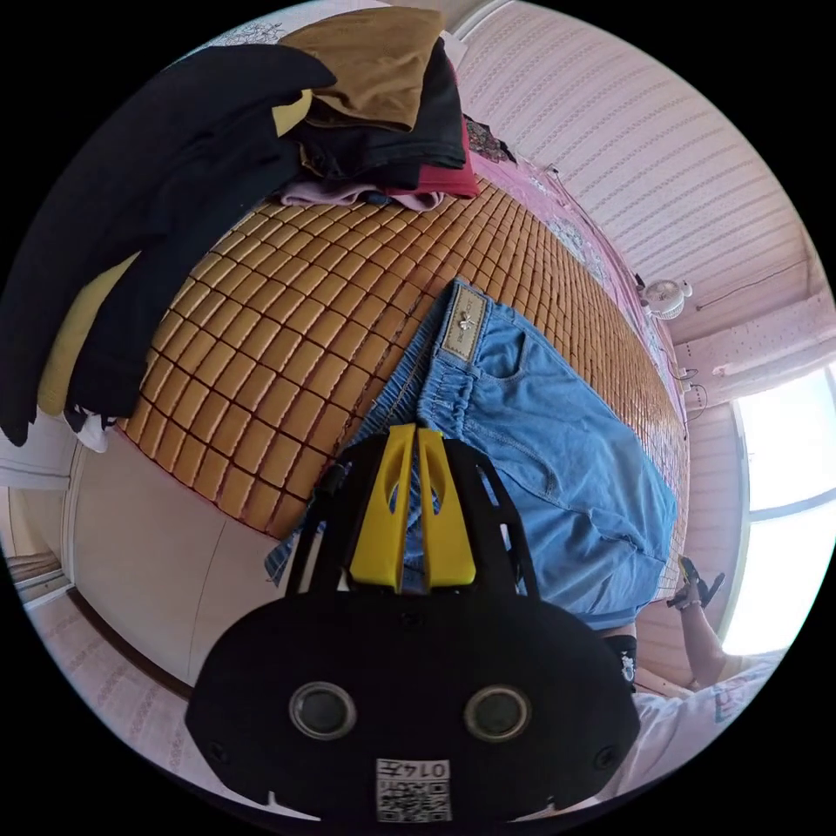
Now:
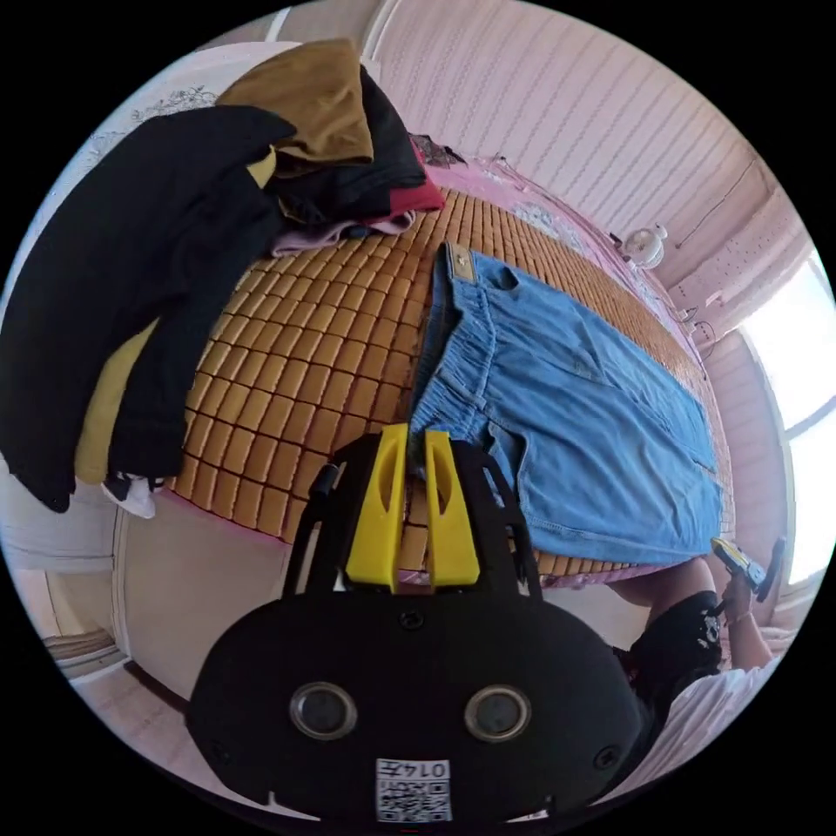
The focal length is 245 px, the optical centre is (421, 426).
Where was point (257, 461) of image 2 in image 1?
[205, 419]
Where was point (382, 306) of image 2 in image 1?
[376, 282]
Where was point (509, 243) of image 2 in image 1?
[531, 253]
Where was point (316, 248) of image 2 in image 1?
[329, 205]
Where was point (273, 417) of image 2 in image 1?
[230, 375]
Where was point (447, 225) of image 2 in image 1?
[474, 217]
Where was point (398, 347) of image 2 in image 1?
[379, 330]
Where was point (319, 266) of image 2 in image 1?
[325, 223]
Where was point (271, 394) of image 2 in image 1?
[235, 350]
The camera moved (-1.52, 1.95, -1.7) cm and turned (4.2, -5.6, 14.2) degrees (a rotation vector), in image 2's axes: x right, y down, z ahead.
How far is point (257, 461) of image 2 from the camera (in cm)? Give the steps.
In image 1: (205, 419)
Lens distortion: too large to triangulate
Estimated depth ≈ 21.4 cm
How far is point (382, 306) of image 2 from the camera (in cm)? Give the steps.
In image 1: (376, 282)
Lens distortion: too large to triangulate
Estimated depth ≈ 31.4 cm
